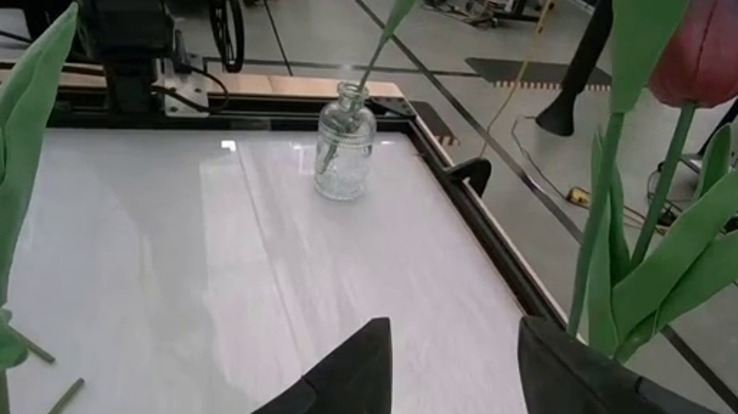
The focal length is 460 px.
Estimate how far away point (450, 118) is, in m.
2.830
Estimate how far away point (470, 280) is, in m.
0.516
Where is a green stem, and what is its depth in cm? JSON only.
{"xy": [687, 112], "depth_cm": 17.0}
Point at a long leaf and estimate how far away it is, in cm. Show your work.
Pixel: (642, 291)
Opposite edges: (682, 213), (711, 240)
Span in the image = √((711 - 682)² + (240 - 213)²) = 40 px
Real span ≈ 1.5 cm
Distance from the camera = focal length · real span / span in the image = 460 · 1.5 / 40 = 17.2 cm
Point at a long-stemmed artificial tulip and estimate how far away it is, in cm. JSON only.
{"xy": [702, 69], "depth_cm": 15.7}
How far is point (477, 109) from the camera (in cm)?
303.0
